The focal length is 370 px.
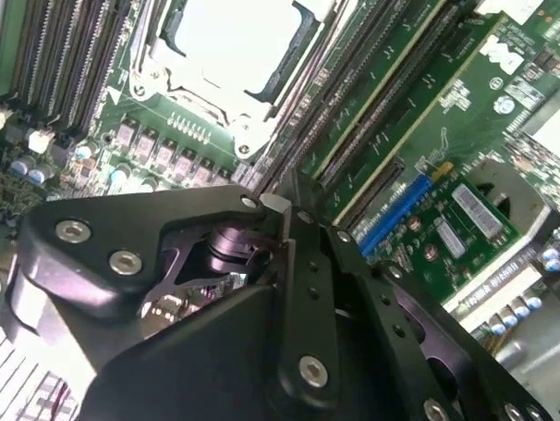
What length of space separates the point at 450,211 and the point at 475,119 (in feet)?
0.163

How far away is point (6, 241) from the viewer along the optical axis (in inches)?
7.47

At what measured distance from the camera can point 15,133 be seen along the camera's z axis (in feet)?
0.542

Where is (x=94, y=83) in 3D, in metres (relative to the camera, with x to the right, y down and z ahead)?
(-0.087, -0.059, 0.169)

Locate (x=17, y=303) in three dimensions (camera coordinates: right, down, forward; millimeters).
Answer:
(-53, 19, 72)

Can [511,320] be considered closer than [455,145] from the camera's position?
No

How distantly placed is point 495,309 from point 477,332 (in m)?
0.038

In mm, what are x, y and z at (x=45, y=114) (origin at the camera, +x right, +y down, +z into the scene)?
(-112, -46, 173)

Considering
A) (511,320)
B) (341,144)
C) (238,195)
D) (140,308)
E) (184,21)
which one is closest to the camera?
(140,308)

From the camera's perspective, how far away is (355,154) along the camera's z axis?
18.1 centimetres

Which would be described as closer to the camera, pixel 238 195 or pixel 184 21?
pixel 238 195

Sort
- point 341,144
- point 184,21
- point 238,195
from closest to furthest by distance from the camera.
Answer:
point 238,195 → point 184,21 → point 341,144

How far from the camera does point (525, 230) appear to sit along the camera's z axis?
0.125 m

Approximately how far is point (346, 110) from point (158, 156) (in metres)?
0.094

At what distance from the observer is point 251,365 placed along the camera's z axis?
0.067 meters

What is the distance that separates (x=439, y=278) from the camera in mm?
146

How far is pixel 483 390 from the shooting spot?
0.086 m

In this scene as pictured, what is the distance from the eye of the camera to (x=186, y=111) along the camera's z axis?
0.575 ft

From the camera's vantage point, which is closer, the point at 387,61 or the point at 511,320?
the point at 387,61

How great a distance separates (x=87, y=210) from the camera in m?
0.078

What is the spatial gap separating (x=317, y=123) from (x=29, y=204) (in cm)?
16.9

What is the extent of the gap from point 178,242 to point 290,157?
0.103 meters

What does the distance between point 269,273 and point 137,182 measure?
124 mm
